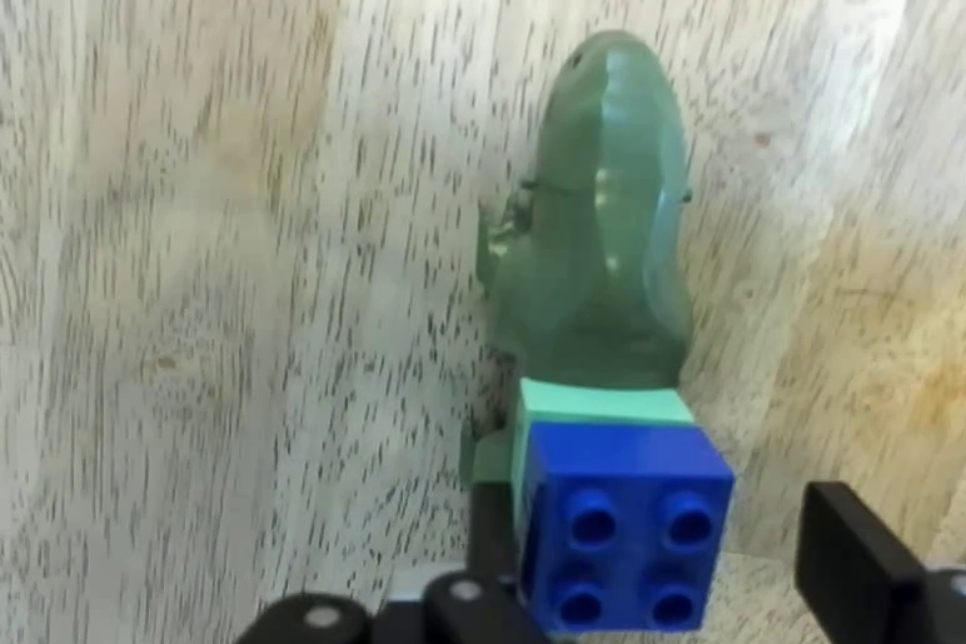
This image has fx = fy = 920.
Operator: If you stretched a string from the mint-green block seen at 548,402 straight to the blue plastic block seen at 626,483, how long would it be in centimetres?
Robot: 3.1 cm.
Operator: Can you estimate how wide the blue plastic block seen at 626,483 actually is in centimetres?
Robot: 3.2 cm.
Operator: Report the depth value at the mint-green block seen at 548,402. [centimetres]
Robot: 17.5 cm.
